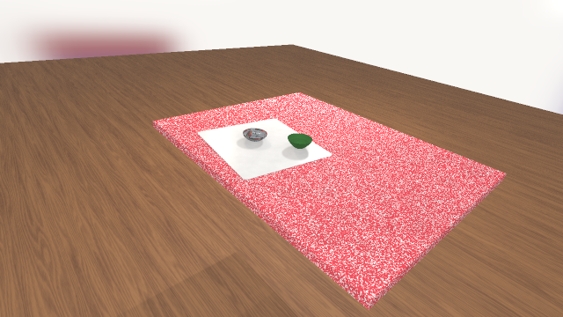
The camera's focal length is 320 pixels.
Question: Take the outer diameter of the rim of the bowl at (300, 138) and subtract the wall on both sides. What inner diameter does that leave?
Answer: 8 cm.

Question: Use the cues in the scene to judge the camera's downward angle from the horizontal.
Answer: 29 degrees.

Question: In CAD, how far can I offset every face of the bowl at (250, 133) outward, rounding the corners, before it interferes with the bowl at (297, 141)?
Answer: 8 cm.

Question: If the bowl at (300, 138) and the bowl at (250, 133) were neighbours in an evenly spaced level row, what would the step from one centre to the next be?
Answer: 16 cm.

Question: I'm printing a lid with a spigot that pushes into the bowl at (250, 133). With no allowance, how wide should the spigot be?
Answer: 8 cm.

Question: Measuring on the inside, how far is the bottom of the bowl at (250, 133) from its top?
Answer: 2 cm.

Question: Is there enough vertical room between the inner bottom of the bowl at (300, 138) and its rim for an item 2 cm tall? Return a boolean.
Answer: True

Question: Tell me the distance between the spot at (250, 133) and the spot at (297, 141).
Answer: 18 cm.

